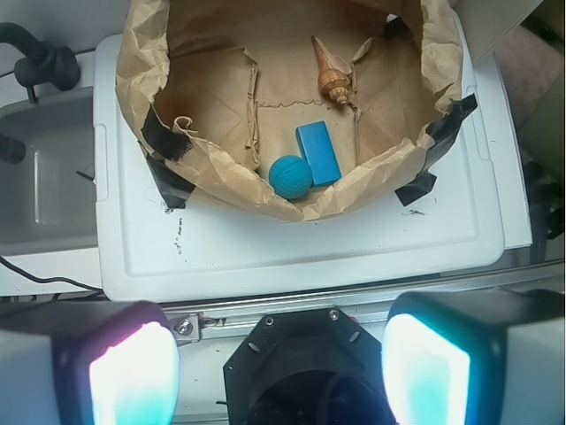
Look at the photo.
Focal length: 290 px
What distance is the white plastic lid near (x=292, y=238) from the camera at?
About 0.288 metres from the camera.
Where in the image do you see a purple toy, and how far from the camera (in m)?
I can't spot any purple toy.
Based on this photo, what's the distance between point (x=379, y=179) and point (x=468, y=24)?
Somewhere around 0.264 metres.
